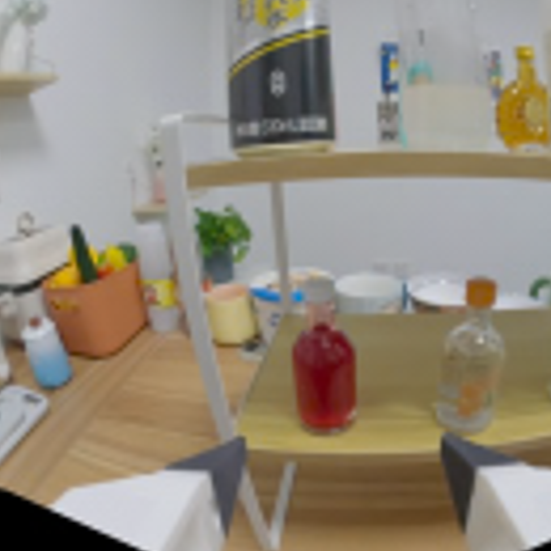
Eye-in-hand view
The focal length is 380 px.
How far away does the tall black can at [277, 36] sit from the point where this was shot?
147 mm
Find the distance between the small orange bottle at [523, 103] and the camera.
221 mm
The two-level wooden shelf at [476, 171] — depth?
136 mm
